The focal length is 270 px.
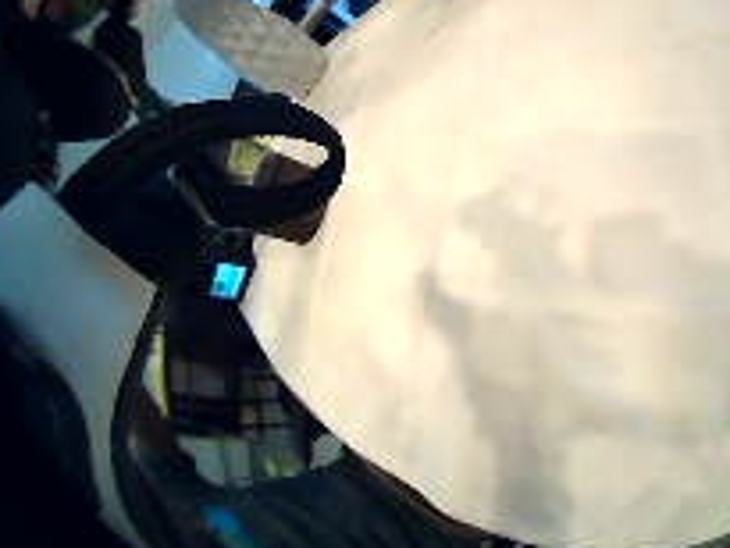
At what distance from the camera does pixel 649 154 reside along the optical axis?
0.277 ft

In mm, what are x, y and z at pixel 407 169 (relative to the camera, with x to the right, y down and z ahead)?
(40, -101, 252)

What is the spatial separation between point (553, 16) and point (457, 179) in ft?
0.550

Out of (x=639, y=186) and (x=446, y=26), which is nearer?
(x=639, y=186)

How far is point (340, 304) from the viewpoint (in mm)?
321

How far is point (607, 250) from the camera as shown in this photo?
111 millimetres

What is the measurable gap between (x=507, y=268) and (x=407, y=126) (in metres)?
0.191

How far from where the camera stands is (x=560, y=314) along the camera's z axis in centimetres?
13.7

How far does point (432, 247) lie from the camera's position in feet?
0.706

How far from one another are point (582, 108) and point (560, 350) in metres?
0.152

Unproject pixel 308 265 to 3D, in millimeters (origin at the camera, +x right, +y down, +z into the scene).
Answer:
(-81, -11, 405)

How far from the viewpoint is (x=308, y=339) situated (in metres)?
0.375

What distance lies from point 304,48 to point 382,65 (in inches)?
15.53

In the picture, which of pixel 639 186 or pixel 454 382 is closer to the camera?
pixel 639 186

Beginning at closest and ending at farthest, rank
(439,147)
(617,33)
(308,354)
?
(617,33)
(439,147)
(308,354)

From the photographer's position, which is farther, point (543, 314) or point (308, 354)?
point (308, 354)

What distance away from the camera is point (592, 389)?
0.117 meters

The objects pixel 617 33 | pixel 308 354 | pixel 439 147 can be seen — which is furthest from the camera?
pixel 308 354

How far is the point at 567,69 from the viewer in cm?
11.7

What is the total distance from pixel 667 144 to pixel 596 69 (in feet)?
0.240

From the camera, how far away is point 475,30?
0.189m

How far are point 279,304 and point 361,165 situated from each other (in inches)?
10.87

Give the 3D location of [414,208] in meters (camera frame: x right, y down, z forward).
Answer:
(0.043, -0.057, 0.237)
